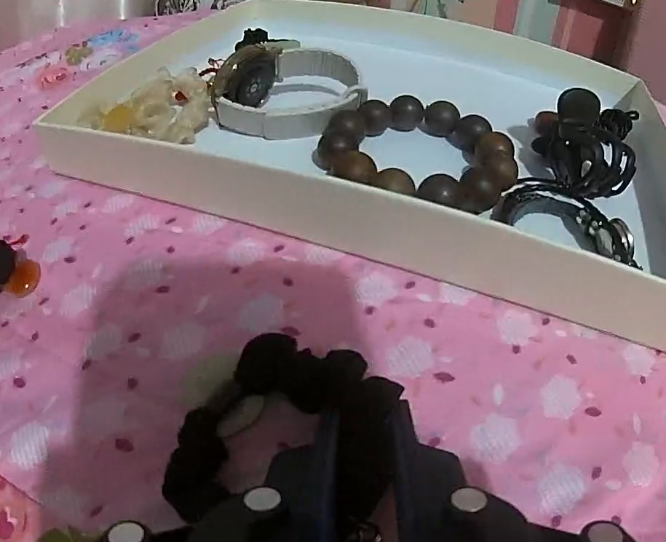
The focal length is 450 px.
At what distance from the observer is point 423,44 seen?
1.029 ft

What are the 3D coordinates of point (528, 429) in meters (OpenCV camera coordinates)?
(0.058, 0.047, 0.120)

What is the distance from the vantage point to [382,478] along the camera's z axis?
105 millimetres

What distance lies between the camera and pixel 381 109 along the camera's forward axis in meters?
0.217

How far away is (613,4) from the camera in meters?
0.664

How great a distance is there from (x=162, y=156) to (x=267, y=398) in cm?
10.8

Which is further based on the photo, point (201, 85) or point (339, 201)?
point (201, 85)

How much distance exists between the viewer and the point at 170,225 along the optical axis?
182 mm

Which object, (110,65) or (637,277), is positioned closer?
(637,277)

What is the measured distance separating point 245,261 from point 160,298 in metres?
0.035

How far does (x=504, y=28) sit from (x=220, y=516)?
1.048m

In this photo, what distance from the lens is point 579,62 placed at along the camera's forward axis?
27.2cm

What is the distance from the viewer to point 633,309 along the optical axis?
13.1 cm

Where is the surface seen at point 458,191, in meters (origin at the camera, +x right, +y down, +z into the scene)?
(0.050, -0.032, 0.174)

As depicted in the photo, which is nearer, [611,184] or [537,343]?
[537,343]

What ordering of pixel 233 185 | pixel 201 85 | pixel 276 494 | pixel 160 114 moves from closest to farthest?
1. pixel 276 494
2. pixel 233 185
3. pixel 160 114
4. pixel 201 85

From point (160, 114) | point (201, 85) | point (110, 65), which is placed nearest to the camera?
point (160, 114)

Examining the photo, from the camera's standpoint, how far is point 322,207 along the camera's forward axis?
0.158 meters

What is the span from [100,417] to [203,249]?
7.6cm

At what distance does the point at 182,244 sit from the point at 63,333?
0.194ft

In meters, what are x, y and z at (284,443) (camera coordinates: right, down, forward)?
(-0.014, 0.047, 0.118)

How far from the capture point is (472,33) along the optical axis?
0.967 ft

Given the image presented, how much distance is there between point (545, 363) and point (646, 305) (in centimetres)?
4.3
